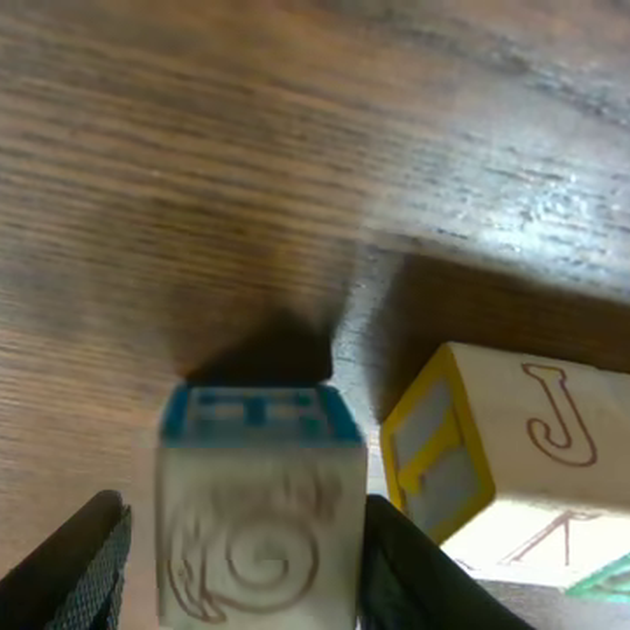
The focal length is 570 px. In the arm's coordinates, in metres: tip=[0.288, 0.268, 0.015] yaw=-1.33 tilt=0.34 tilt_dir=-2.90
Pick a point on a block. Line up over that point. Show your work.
Block: at (259, 459)
Going straight down, the gripper lands at: (238, 408)
Error right in the image: about 0.003 m
Error up in the image: about 0.023 m, ignoring height (the point only appears below the landing spot because of the viewpoint)
Image right, in the arm's axes = (cos(yaw), sin(yaw)) = (cos(-1.33), sin(-1.33)) = (0.238, -0.971)
Image up, in the arm's axes = (-sin(yaw), cos(yaw)) = (0.971, 0.238)
Move = error right * image right + error up * image up = 0.003 * (0.238, -0.971) + 0.023 * (0.971, 0.238) = (0.023, 0.003) m
New position = tip + move = (0.288, 0.268) + (0.023, 0.003) = (0.311, 0.271) m
Distance to move = sqrt(0.023^2 + 0.003^2) = 0.023 m
Lined up before moving (within 0.02 m)? 0.023 >= 0.02, so no
